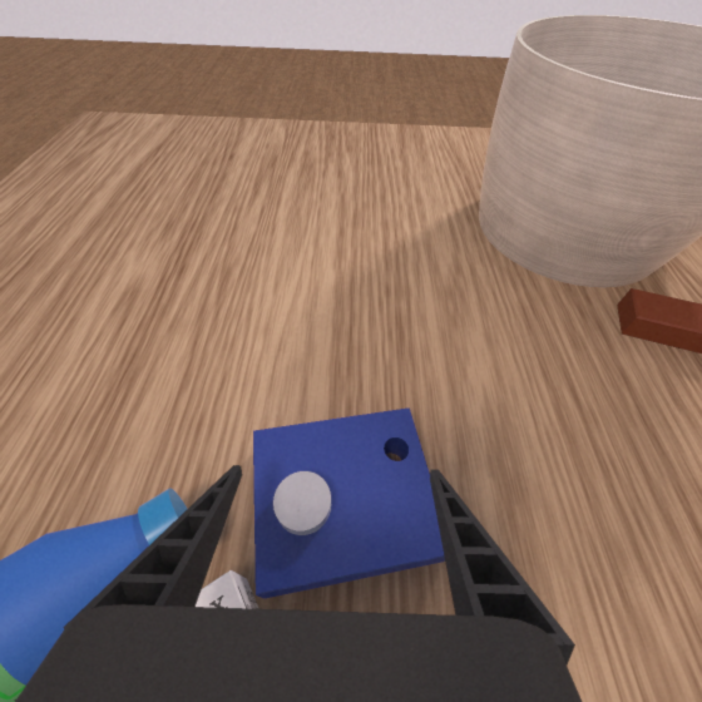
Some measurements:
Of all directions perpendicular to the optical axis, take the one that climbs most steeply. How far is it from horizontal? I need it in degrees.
37°.
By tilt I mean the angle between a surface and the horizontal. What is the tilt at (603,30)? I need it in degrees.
90°.
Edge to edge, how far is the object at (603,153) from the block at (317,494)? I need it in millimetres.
183 mm.
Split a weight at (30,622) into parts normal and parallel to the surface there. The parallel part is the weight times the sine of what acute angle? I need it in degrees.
26°.
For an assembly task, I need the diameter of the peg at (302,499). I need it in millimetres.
26 mm.
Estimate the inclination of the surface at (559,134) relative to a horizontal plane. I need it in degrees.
88°.
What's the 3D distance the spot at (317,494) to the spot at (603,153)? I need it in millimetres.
256 mm.
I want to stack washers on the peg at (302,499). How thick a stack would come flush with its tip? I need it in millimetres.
9 mm.
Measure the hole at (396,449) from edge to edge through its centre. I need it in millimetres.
13 mm.
